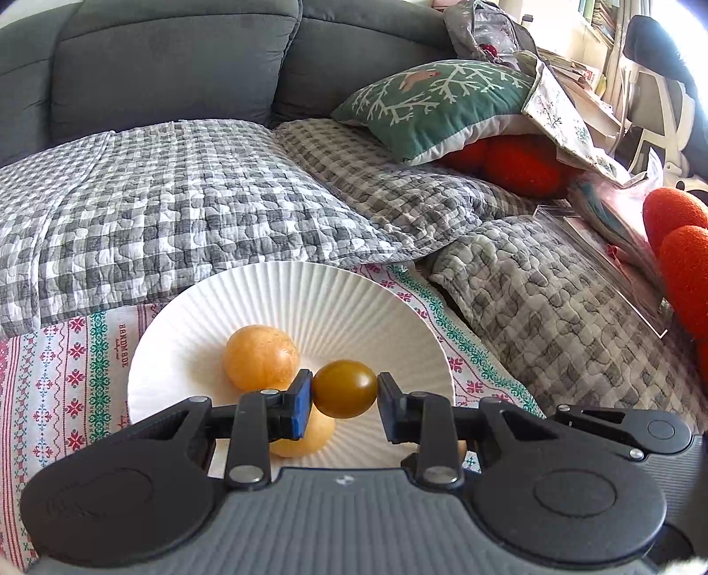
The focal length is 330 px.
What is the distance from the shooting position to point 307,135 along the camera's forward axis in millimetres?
600

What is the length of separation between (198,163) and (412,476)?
451 mm

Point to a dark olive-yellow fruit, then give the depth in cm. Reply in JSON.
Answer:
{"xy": [344, 389], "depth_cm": 13.8}

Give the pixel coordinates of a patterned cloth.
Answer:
(58, 376)

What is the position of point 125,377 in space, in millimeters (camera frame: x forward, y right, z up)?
(210, -169, -58)

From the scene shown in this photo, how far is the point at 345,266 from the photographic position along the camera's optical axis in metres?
0.307

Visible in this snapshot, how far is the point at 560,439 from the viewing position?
6.3 centimetres

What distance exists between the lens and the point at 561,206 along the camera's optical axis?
0.421 metres

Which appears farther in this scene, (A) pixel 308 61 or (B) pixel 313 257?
(A) pixel 308 61

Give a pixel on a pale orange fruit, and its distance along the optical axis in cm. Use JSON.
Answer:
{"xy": [259, 356], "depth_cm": 19.7}

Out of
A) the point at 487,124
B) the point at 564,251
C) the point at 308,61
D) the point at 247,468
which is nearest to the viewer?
the point at 247,468

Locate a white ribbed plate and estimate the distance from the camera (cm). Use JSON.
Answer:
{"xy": [363, 301], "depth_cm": 26.7}

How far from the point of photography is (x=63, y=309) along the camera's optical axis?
221mm

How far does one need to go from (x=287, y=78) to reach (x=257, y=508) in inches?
32.05

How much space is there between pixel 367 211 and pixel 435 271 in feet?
0.400

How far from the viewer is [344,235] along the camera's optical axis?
31.8 centimetres

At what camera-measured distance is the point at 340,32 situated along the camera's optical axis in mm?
611

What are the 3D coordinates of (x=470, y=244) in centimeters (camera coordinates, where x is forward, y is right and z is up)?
(33.2, 13.5, 6.2)

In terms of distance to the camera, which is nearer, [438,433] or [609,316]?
[438,433]

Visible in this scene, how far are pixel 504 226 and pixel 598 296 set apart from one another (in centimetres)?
14.2

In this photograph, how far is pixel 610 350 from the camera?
9.00 inches
